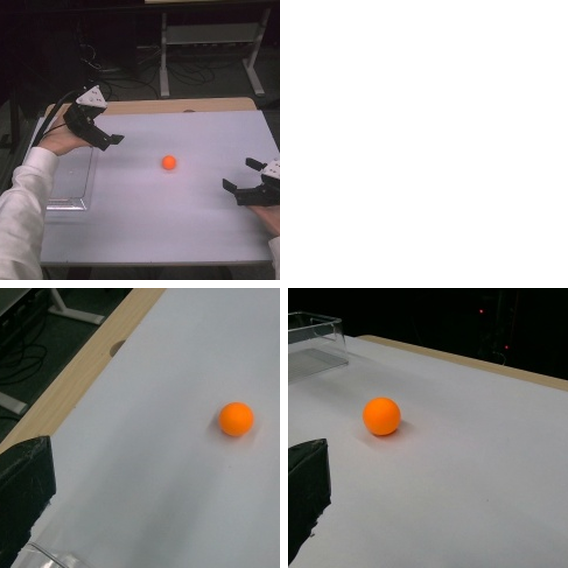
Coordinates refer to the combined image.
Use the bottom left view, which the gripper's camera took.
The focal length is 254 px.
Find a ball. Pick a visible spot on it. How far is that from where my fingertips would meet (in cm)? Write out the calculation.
Where the fingertips would meet: pixel (176, 444), depth ≈ 11.4 cm
Ball: pixel (236, 418), depth ≈ 29.1 cm
Ahead = object depth - fingertip depth = 29.1 - 11.4 = 17.7 cm
Right of the fingertips ≈ 8.4 cm
Down from the fingertips ≈ -1.9 cm
Total distance = sqrt(ahead^2 + right^2 + down^2) = sqrt(17.7^2 + 8.4^2 + (-1.9)^2) = 19.7 cm
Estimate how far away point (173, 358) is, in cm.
40.9
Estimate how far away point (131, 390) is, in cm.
39.4
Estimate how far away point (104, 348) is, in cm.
48.8
